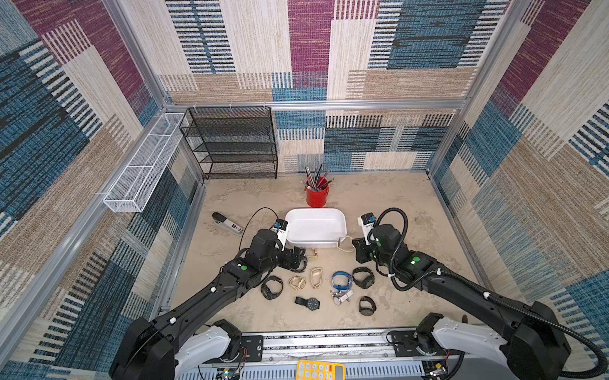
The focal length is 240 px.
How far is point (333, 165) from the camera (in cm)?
124.4
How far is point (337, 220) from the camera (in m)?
1.021
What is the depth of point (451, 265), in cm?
92.4
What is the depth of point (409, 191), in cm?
116.0
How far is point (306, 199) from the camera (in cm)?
112.0
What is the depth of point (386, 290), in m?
0.865
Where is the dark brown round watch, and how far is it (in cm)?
(365, 311), 79.9 cm
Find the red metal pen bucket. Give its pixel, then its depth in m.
(317, 198), 1.108 m
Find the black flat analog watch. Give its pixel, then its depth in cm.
(312, 303), 83.2 cm
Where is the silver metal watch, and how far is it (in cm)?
(339, 297), 82.1 cm
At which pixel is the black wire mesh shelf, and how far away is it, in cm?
(226, 142), 112.3 cm
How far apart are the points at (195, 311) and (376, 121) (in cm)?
95.9
